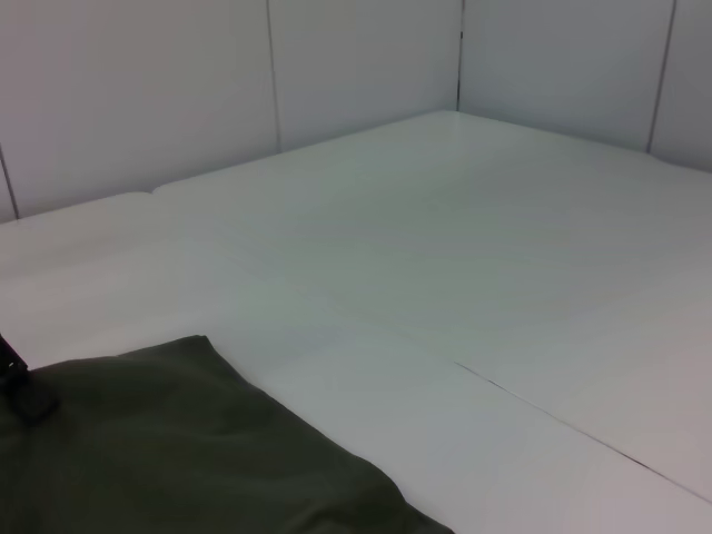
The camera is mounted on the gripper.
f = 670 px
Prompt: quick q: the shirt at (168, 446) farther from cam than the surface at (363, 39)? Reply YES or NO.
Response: NO

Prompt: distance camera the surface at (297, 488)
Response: It's about 16.1 inches away.

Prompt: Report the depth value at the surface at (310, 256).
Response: About 27.9 inches from the camera.

